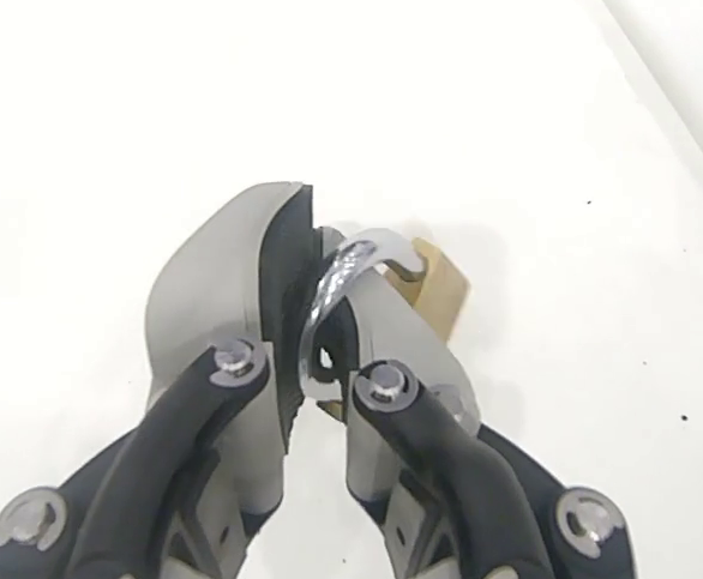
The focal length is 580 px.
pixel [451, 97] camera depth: 6.7in.
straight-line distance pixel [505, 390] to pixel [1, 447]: 6.4in.
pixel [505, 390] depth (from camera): 7.0in.
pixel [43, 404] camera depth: 7.2in.
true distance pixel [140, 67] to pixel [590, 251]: 5.9in.
